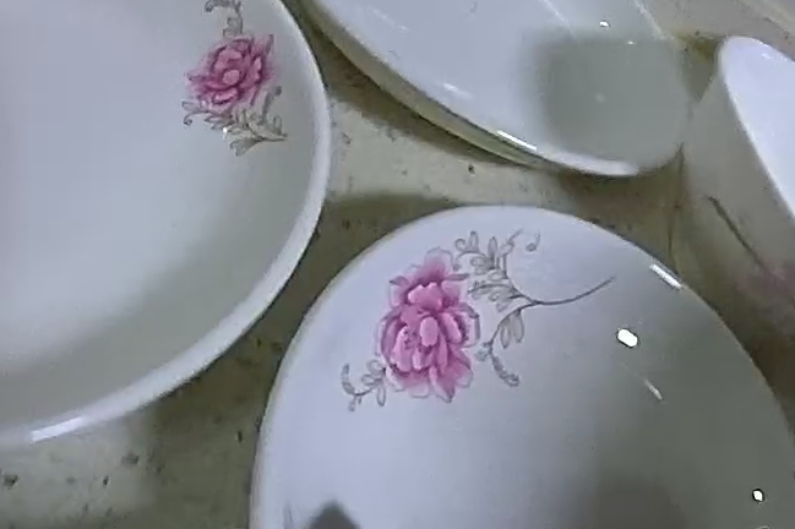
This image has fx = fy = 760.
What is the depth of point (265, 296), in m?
0.118
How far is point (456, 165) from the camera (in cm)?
18.6
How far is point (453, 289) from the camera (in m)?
0.146
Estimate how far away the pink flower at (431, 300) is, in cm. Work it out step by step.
Physical size ≈ 2.8 cm
Opposite edges: (419, 395), (439, 250)
Apparent size = sqrt((439 - 419)^2 + (395 - 250)^2) = 146 px
Depth = focal length * physical size / apparent size = 760 * 2.8 / 146 = 14.6 cm
